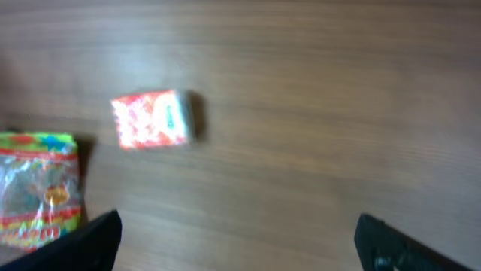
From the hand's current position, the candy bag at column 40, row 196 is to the left.
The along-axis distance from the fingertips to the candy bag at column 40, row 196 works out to 14.5 cm.
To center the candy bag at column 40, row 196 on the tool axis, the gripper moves 22.3 cm to the left and 10.5 cm down.
